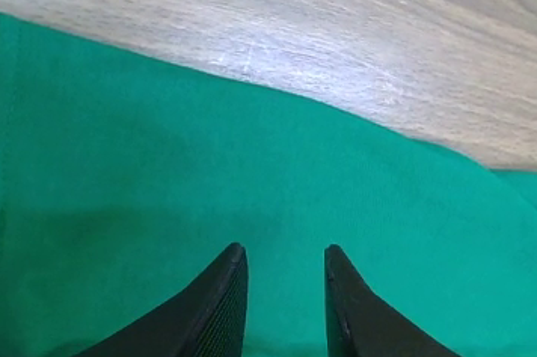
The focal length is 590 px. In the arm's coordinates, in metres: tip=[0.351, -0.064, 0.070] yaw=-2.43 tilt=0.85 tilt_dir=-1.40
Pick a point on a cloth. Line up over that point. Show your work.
Cloth: at (77, 173)
Going straight down, the gripper lands at: (207, 216)
Gap right in the picture ≈ -0.040 m
Gap up in the picture ≈ 0.018 m
Picture right, in the arm's axes = (cos(yaw), sin(yaw)) = (cos(-2.43), sin(-2.43)) = (-0.757, -0.653)
Picture up, in the arm's axes = (-sin(yaw), cos(yaw)) = (0.653, -0.757)
Move = gap right * picture right + gap up * picture up = -0.040 * (-0.757, -0.653) + 0.018 * (0.653, -0.757) = (0.042, 0.012) m
Goal = tip + move = (0.351, -0.064) + (0.042, 0.012) = (0.393, -0.052) m
Distance to move = sqrt(0.042^2 + 0.012^2) = 0.044 m
Lined up already (within 0.02 m)? 0.044 >= 0.02, so no
